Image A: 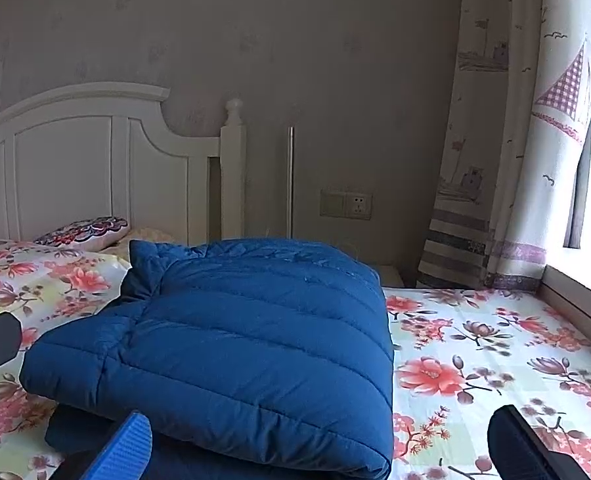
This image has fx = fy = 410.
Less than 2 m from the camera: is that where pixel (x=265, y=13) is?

Yes

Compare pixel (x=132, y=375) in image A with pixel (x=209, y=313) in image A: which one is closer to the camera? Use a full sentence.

Of pixel (x=132, y=375) in image A and pixel (x=209, y=313) in image A, the shallower in depth is pixel (x=132, y=375) in image A.

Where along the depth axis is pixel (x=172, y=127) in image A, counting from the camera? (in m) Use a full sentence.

Pixel (x=172, y=127) in image A is at a depth of 1.44 m.

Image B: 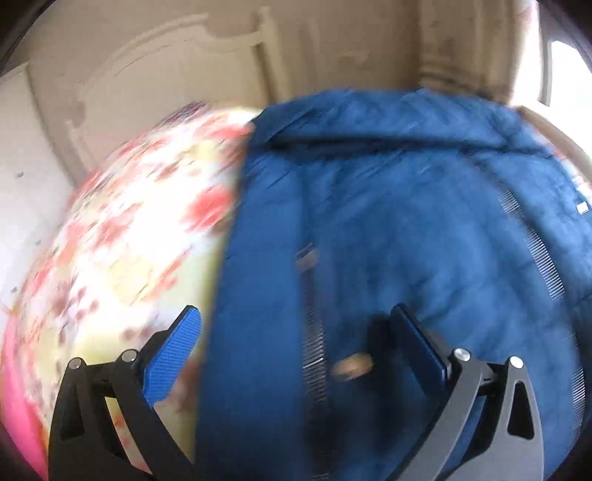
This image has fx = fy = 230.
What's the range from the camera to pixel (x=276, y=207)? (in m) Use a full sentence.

The camera is separated from pixel (x=276, y=207) by 0.19 m.

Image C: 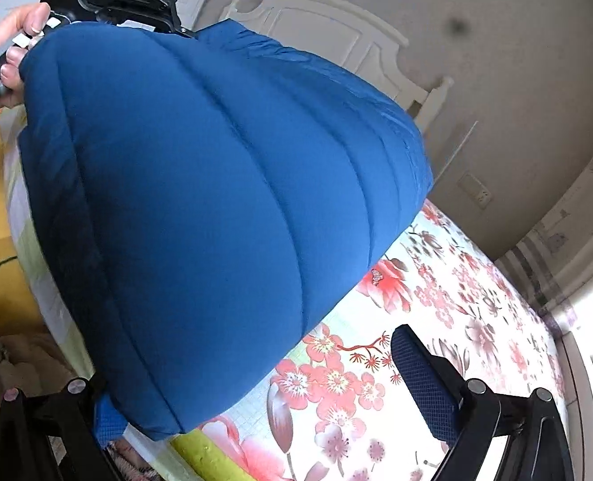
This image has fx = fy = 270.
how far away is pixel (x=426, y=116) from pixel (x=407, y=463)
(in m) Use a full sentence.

The direct distance between pixel (x=407, y=463) and pixel (x=426, y=116) works out to 1.32 m.

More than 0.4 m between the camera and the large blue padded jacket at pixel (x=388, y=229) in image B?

No

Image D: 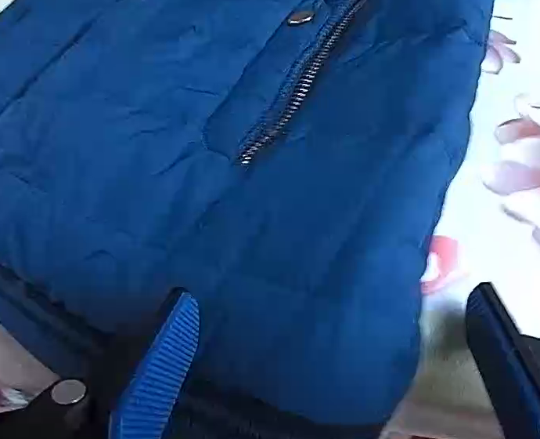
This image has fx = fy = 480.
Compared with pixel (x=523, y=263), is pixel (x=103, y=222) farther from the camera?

Yes

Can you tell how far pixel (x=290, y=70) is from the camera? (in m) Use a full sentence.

From the lens, pixel (x=290, y=70) is about 0.20 m away.

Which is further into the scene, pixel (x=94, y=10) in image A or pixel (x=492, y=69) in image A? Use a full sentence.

Of pixel (x=94, y=10) in image A and pixel (x=492, y=69) in image A, the camera is farther from pixel (x=94, y=10) in image A.

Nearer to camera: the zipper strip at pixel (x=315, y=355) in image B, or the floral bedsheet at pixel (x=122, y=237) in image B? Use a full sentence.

From the camera's viewpoint, the closer of the zipper strip at pixel (x=315, y=355) in image B and the floral bedsheet at pixel (x=122, y=237) in image B is the zipper strip.

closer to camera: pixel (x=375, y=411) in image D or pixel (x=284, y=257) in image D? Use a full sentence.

Pixel (x=375, y=411) in image D and pixel (x=284, y=257) in image D differ in depth, and the closer of them is pixel (x=375, y=411) in image D.

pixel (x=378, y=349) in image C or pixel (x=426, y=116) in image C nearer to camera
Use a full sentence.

Weighing pixel (x=378, y=349) in image C against pixel (x=426, y=116) in image C for camera distance, the nearer is pixel (x=378, y=349) in image C.

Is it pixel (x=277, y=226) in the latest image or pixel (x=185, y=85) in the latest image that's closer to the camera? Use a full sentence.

Depth-wise, of pixel (x=277, y=226) in the latest image and pixel (x=185, y=85) in the latest image, the nearer is pixel (x=277, y=226) in the latest image.

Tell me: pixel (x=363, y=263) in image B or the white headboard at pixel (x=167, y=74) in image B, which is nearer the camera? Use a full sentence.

For pixel (x=363, y=263) in image B versus the white headboard at pixel (x=167, y=74) in image B, closer to the camera is pixel (x=363, y=263) in image B.

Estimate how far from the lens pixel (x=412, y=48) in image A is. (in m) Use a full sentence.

The z-distance from the camera to pixel (x=412, y=48) in image A is 1.30 m.

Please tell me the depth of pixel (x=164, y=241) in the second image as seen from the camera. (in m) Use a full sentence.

The depth of pixel (x=164, y=241) in the second image is 0.21 m.

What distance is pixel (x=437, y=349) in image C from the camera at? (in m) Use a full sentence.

Seen from the camera, pixel (x=437, y=349) in image C lies at a depth of 0.22 m.

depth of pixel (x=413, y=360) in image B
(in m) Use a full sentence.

The camera is separated from pixel (x=413, y=360) in image B by 0.08 m.

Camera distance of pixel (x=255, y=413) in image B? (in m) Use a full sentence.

Pixel (x=255, y=413) in image B sits 0.09 m from the camera.

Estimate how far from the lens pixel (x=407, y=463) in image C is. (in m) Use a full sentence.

Pixel (x=407, y=463) in image C is at a depth of 0.12 m.

